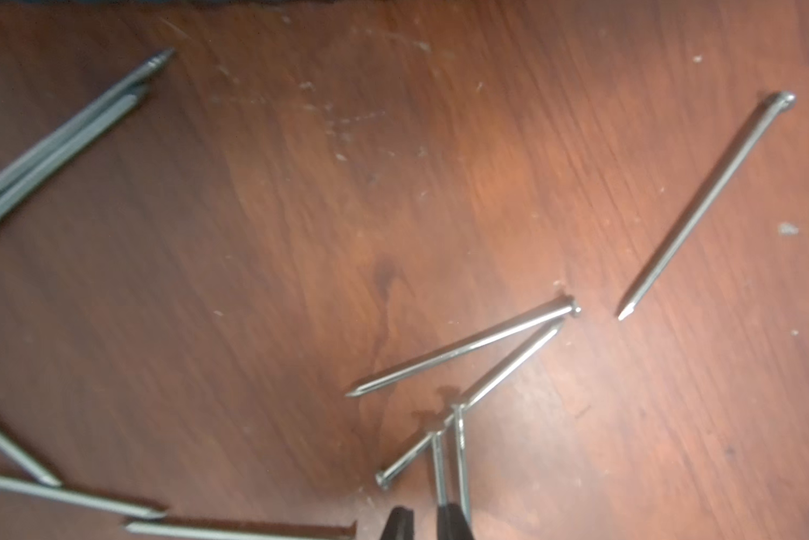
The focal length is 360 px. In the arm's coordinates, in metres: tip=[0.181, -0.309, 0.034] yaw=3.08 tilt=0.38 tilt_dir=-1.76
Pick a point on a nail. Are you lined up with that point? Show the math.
Nail: pixel (779, 102)
Going straight down, the gripper lands at: (425, 463)
Offset right in the image ≈ 0.109 m
Offset up in the image ≈ 0.107 m
Image right, in the arm's axes = (cos(yaw), sin(yaw)) = (cos(3.08), sin(3.08)) = (-0.998, 0.062)
Image up, in the arm's axes = (-sin(yaw), cos(yaw)) = (-0.062, -0.998)
Move = offset right × image right + offset up × image up = 0.109 × (-0.998, 0.062) + 0.107 × (-0.062, -0.998) = (-0.115, -0.100) m
Target = tip + move = (0.181, -0.309) + (-0.115, -0.100) = (0.066, -0.409) m
Distance to move = √((-0.115)² + (-0.100)²) = 0.152 m
Lined up (within 0.02 m)? 0.152 ≥ 0.02, so no
